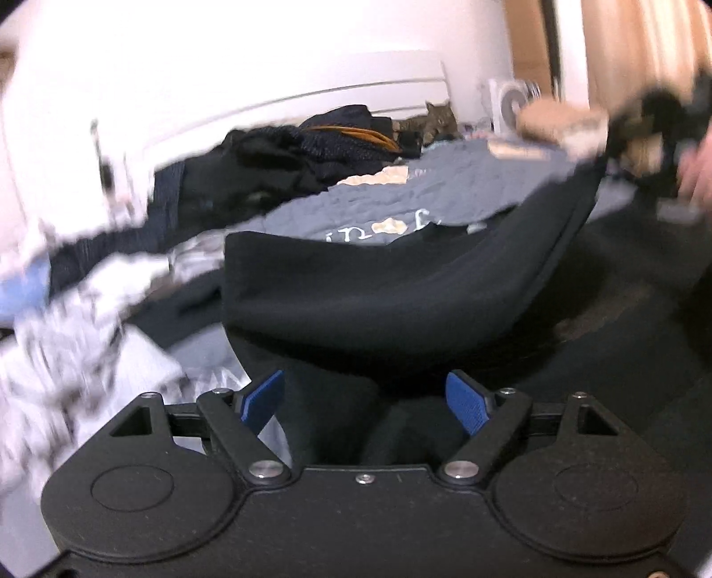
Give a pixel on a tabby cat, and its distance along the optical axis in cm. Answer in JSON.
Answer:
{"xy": [438, 118], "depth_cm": 126.1}

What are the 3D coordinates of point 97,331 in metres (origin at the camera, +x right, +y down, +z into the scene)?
(-0.341, 0.048, 0.321)

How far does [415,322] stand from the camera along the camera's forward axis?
19.0 cm

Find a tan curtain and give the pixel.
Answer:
(636, 45)

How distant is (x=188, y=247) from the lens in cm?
47.6

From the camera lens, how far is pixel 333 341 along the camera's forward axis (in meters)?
0.193

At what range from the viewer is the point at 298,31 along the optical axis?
1.317 m

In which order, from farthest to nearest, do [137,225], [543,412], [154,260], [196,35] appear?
[196,35]
[137,225]
[154,260]
[543,412]

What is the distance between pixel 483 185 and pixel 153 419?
70.7 centimetres

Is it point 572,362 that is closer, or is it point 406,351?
point 406,351

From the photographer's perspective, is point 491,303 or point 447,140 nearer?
point 491,303

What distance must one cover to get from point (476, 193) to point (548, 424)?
1.972 ft

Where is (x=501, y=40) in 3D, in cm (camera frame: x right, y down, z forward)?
(88.2, -164.5, 156.4)

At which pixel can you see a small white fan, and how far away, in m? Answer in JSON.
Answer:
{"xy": [507, 102], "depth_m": 1.499}

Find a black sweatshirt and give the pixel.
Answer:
(378,289)

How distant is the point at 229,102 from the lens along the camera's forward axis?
140.1cm

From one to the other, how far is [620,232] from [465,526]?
0.489m

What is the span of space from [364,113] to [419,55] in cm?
94.5

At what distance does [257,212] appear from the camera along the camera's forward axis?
689 millimetres

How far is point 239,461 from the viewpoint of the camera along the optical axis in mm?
62

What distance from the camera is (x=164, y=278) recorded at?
41.6 cm
